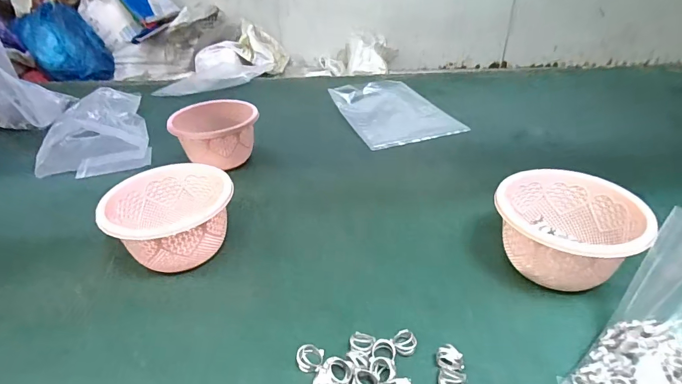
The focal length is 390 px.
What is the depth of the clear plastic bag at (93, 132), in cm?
78.5
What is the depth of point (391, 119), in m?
0.844
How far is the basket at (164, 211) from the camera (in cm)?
49.7
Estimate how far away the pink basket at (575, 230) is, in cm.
44.6
